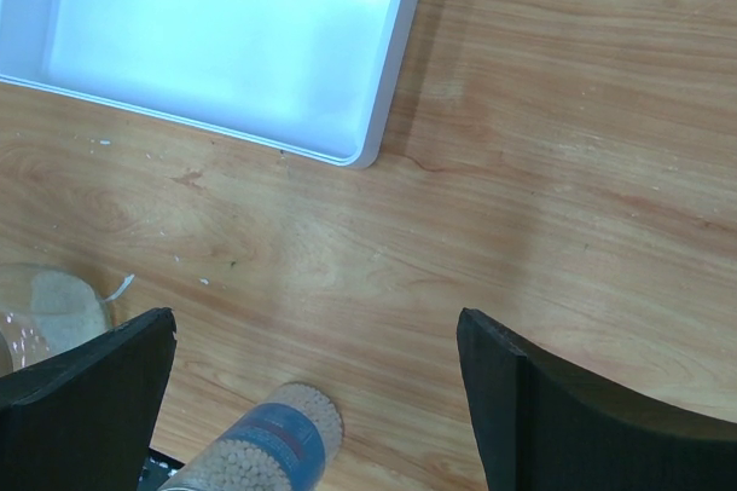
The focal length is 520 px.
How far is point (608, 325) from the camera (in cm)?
28.7
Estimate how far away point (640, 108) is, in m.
0.273
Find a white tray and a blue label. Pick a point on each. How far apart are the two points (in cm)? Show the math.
White tray: pixel (248, 51), depth ≈ 33.1 cm
Blue label: pixel (273, 426), depth ≈ 27.8 cm
Offset in the image plane ≈ 22.3 cm
Depth offset = 33.1 - 27.8 = 5.3 cm
Total distance = √(offset in the image plane² + depth offset²) = √(22.3² + 5.3²) = 22.9 cm
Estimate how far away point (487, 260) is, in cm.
30.3
